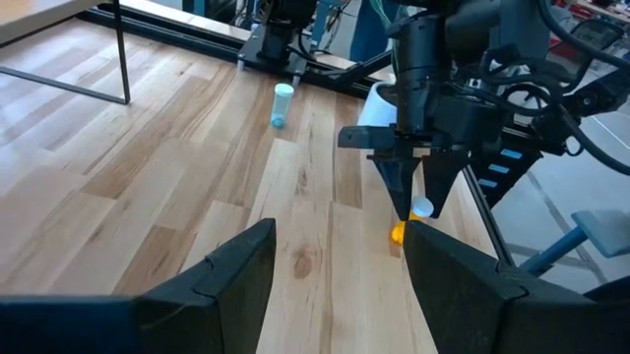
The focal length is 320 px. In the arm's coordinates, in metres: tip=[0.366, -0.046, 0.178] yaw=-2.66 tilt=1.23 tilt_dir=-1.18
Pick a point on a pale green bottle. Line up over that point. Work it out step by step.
Pale green bottle: pixel (283, 105)
Where the gripper would land: below the picture
Error right in the picture ~ -0.028 m
Error up in the picture ~ 0.357 m
Picture right, in the arm's axes = (cos(yaw), sin(yaw)) = (cos(-2.66), sin(-2.66)) = (-0.886, -0.463)
Picture up, in the arm's axes = (-sin(yaw), cos(yaw)) = (0.463, -0.886)
Move = error right * picture right + error up * picture up = -0.028 * (-0.886, -0.463) + 0.357 * (0.463, -0.886) = (0.190, -0.303) m
New position = tip + move = (0.366, -0.046) + (0.190, -0.303) = (0.556, -0.349) m
Length of the move = sqrt(0.190**2 + (-0.303)**2) = 0.358 m
Lined up to begin with (within 0.02 m)? 0.358 >= 0.02, so no
